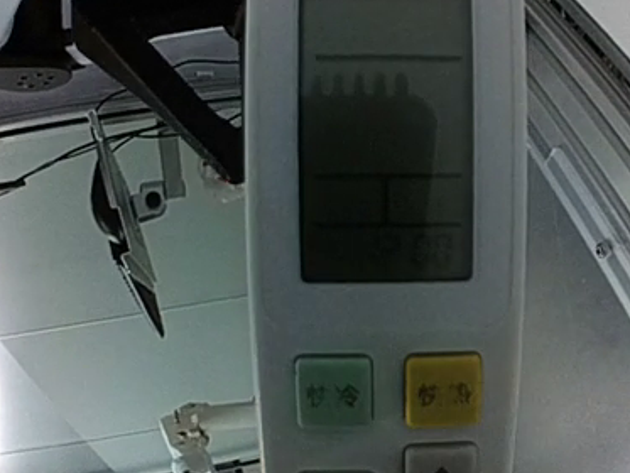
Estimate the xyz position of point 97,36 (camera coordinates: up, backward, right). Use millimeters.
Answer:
(55, -149, -62)

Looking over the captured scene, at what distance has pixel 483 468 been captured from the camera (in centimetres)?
7.4

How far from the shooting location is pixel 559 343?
1.402 feet

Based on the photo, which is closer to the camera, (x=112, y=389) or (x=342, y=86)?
(x=342, y=86)

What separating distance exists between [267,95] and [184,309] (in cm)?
178.1

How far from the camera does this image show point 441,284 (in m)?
0.071

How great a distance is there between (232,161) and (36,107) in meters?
0.661

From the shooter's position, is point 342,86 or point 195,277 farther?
point 195,277

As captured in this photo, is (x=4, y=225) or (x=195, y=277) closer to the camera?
(x=4, y=225)

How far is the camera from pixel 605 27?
335mm

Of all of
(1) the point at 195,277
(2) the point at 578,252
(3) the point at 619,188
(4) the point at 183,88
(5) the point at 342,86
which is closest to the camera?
(5) the point at 342,86

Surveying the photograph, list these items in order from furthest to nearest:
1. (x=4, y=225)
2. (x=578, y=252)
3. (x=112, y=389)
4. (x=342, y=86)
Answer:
(x=112, y=389), (x=4, y=225), (x=578, y=252), (x=342, y=86)

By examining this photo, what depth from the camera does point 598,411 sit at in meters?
0.386

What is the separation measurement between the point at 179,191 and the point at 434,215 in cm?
80.1

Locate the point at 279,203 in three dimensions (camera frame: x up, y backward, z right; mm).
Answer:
(4, -71, -4)

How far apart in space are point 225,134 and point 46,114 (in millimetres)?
655

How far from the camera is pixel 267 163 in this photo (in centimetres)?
7.0

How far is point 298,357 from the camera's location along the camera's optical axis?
0.239 feet

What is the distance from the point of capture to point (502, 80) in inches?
2.66

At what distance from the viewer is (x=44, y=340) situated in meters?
1.727

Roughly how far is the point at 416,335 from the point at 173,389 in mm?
2316

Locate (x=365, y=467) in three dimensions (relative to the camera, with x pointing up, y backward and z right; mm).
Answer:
(-31, -75, 6)

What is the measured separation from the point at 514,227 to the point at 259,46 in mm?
39
